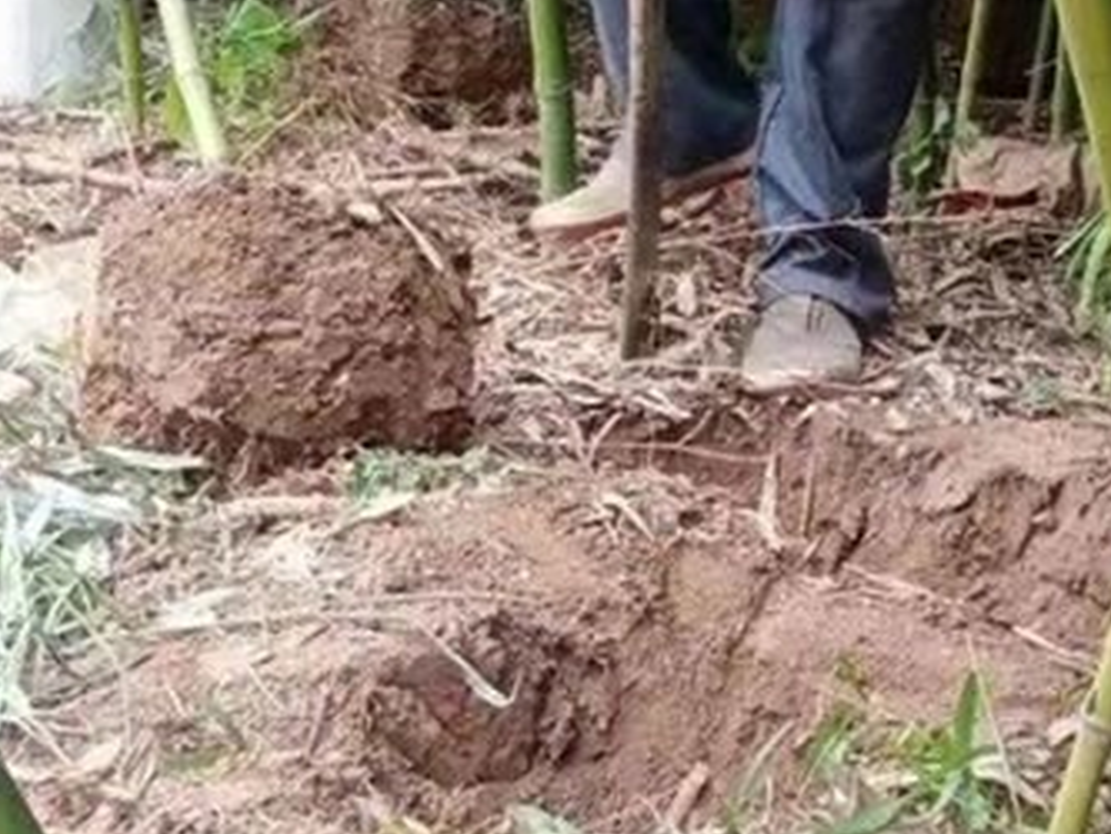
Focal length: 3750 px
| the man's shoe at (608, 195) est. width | 0.09 m |
